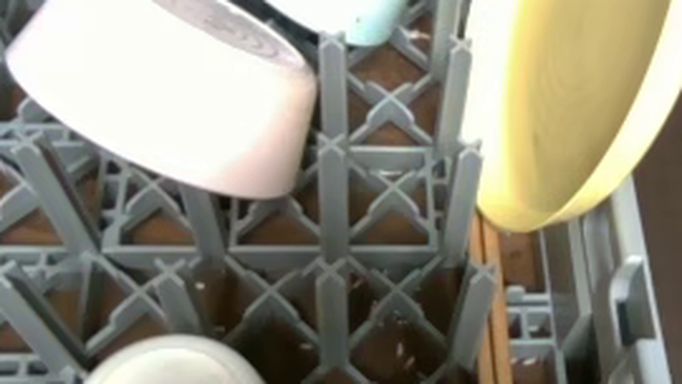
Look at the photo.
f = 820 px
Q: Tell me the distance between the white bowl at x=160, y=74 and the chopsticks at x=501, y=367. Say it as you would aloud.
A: seventeen centimetres
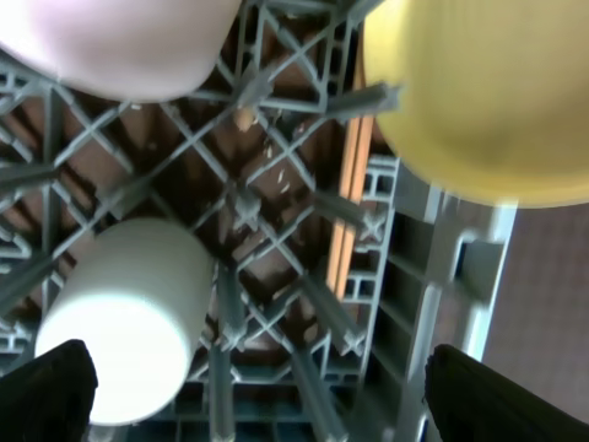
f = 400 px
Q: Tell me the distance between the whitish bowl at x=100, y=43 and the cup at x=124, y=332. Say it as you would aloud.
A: ten centimetres
